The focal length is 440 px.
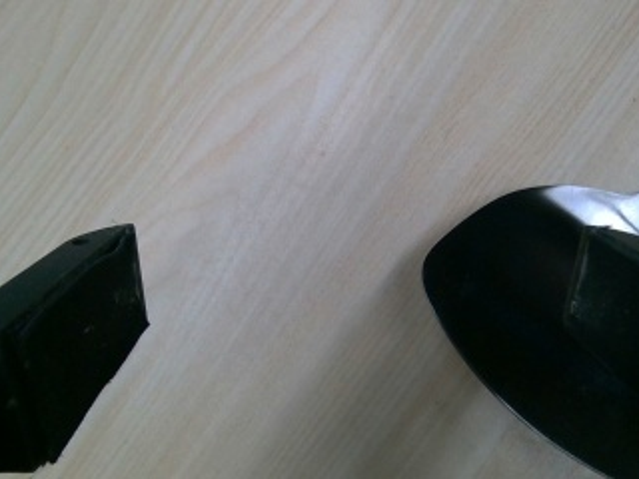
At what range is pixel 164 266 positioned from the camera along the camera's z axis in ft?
0.58

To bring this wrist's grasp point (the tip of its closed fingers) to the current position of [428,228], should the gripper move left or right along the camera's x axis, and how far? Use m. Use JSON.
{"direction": "right", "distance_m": 0.028}

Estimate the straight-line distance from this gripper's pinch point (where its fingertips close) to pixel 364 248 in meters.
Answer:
0.05

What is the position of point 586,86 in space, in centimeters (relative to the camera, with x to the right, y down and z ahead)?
(9.7, -5.5, 15.5)

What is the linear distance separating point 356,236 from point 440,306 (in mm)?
40

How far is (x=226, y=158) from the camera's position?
0.18m

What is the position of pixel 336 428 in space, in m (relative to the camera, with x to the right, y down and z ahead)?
(0.006, 0.066, 0.152)

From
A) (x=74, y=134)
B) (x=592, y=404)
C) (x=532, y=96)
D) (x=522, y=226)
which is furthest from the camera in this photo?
(x=74, y=134)

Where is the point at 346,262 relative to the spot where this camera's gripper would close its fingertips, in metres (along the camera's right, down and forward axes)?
(-0.001, 0.007, 0.050)

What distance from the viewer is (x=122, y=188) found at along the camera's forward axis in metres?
0.19

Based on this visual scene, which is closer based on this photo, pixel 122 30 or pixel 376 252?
pixel 376 252

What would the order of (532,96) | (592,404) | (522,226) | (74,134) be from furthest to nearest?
(74,134)
(532,96)
(522,226)
(592,404)

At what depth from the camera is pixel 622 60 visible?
6.05 inches

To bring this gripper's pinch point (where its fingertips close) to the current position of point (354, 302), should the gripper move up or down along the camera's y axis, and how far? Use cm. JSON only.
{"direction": "down", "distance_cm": 2.1}

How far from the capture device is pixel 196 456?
0.527 ft

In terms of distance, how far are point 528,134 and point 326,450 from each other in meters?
0.13

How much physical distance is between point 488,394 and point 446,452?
24 millimetres

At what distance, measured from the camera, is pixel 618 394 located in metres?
0.11

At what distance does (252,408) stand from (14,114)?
7.00 inches

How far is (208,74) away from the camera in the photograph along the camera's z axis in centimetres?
18.8

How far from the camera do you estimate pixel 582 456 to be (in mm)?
127

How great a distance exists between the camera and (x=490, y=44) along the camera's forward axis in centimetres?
16.5

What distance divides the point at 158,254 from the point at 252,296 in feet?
0.15

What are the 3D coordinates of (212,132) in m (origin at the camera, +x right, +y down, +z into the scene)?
(-0.045, -0.045, 0.183)

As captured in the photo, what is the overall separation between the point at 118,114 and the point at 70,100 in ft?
0.09

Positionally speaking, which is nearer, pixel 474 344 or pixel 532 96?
pixel 474 344
